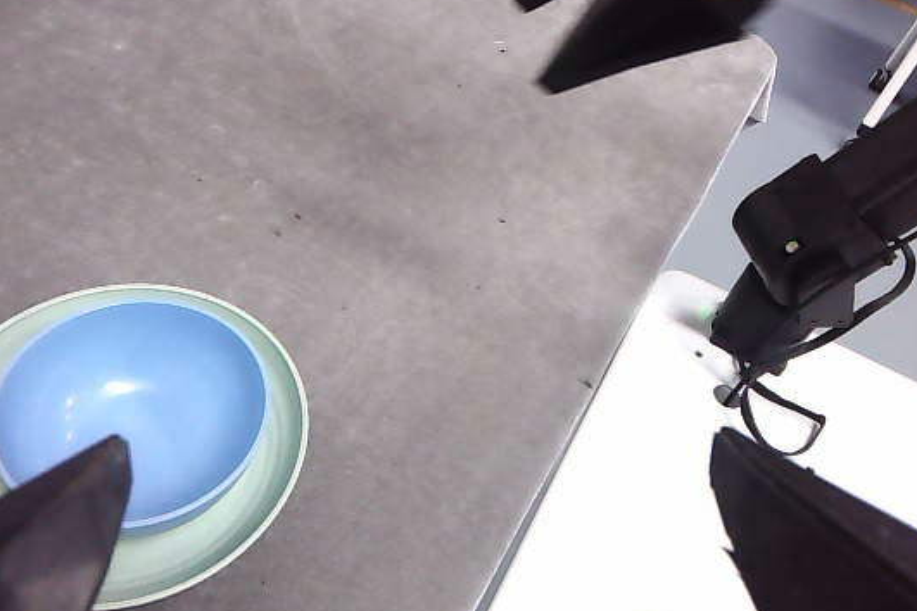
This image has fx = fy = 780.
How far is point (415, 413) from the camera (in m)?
0.502
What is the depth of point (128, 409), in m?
0.467
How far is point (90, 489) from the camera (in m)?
0.108
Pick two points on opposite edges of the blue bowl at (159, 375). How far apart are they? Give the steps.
Real size ≈ 13.4 cm
Opposite edges: (13, 363), (250, 453)
Size in the image = √((250 - 13)² + (453 - 363)²) = 254 px
